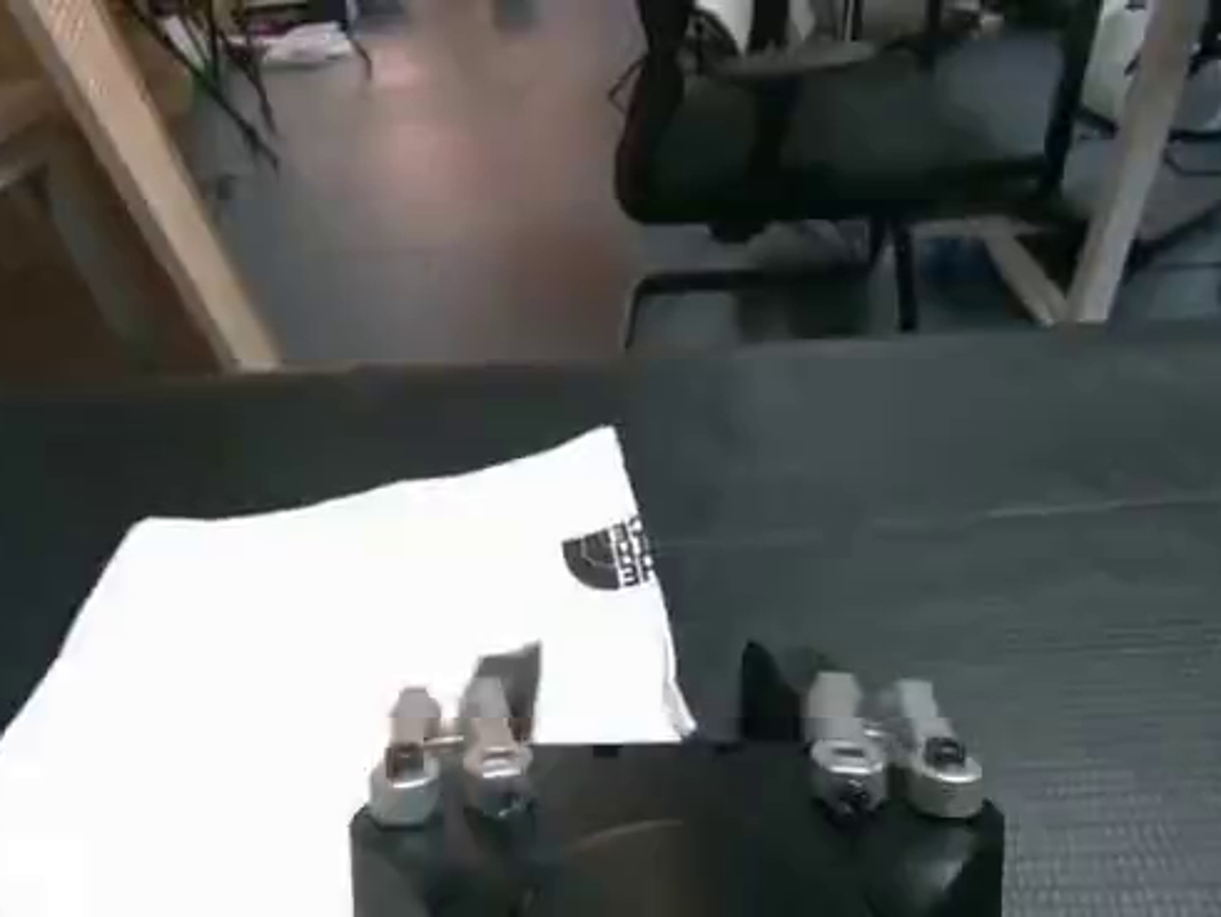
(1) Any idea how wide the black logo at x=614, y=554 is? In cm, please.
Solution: 2.5 cm.
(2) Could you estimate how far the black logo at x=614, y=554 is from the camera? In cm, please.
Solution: 25.8 cm.
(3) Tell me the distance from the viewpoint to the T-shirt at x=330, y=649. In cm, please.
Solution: 24.5 cm.
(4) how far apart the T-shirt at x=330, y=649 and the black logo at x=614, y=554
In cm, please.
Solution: 9.1 cm.
